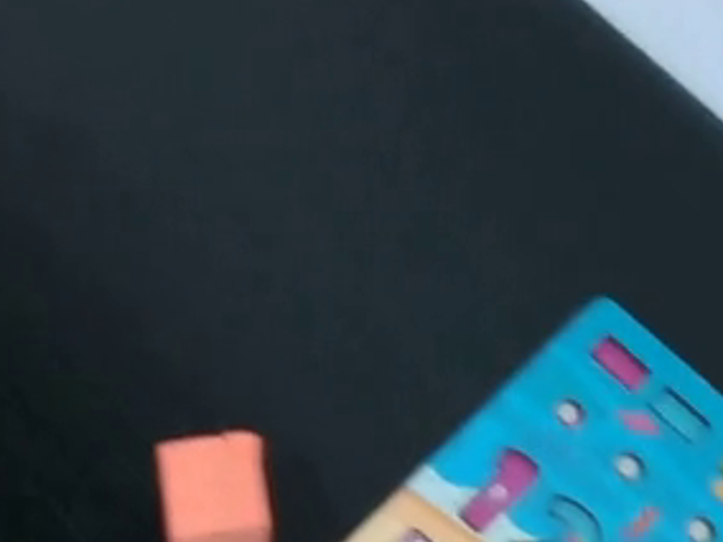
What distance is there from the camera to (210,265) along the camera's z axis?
650 mm

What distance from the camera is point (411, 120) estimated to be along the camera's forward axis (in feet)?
2.258

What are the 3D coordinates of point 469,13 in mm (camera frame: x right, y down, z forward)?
(50, -120, 715)

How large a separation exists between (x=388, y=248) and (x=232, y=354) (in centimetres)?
8.2

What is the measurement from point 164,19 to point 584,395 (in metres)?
0.253

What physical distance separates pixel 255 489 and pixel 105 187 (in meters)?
0.154

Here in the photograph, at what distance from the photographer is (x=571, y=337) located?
647 mm

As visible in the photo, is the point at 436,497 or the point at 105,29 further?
the point at 105,29

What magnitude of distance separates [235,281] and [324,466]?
0.291 ft

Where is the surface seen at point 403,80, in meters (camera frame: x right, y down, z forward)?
(0.019, -0.087, 0.697)

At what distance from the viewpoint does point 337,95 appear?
69.1cm

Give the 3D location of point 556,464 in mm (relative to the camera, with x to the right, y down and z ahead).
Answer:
(79, 79, 622)

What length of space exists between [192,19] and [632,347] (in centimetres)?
24.6

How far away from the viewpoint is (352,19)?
70.9cm

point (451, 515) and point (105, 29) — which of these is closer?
point (451, 515)

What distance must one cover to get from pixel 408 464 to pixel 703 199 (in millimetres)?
187

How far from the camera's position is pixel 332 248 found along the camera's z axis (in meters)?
0.658

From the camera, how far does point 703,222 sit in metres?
0.679

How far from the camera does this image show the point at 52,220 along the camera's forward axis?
65.3 cm

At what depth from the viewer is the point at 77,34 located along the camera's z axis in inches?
27.31
